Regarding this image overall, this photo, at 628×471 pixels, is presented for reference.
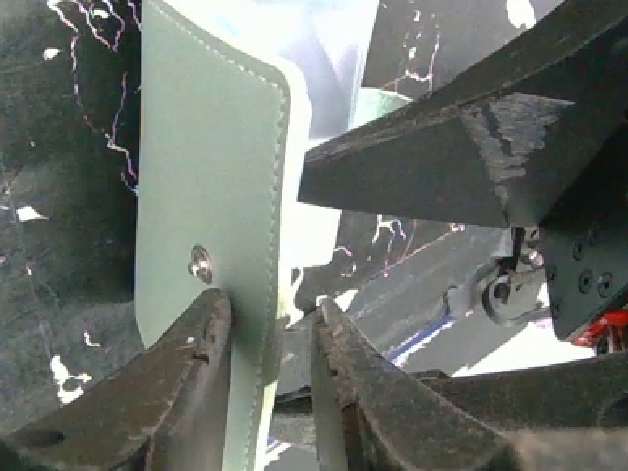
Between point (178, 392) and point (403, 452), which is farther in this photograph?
point (178, 392)

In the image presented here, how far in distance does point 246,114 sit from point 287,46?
3.17 inches

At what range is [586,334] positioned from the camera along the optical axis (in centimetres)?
18.1

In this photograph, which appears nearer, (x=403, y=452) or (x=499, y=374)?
(x=403, y=452)

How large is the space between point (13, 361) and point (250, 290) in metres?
0.099

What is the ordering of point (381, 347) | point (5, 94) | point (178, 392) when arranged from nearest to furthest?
point (178, 392), point (5, 94), point (381, 347)

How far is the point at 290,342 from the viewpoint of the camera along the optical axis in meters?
0.297

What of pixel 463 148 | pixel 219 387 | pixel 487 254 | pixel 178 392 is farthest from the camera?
pixel 487 254

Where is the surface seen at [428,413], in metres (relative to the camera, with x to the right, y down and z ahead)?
(0.013, 0.020, 0.082)

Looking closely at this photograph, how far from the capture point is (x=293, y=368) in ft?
1.022

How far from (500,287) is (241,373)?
11.25 inches

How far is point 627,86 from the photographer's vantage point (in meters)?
0.162

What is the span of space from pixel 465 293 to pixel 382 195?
0.677 feet

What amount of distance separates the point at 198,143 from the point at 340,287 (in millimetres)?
165

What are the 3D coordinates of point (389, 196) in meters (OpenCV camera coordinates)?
(0.021, -0.011, 0.196)

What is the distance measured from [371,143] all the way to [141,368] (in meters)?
0.099

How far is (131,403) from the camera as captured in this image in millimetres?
83

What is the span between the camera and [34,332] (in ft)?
0.653

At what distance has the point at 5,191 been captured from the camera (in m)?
0.170

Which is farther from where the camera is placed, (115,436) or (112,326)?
(112,326)

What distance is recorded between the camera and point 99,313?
21.2 centimetres

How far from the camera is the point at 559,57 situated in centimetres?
15.5

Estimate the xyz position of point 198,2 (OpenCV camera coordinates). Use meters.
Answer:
(-0.029, -0.058, 0.170)
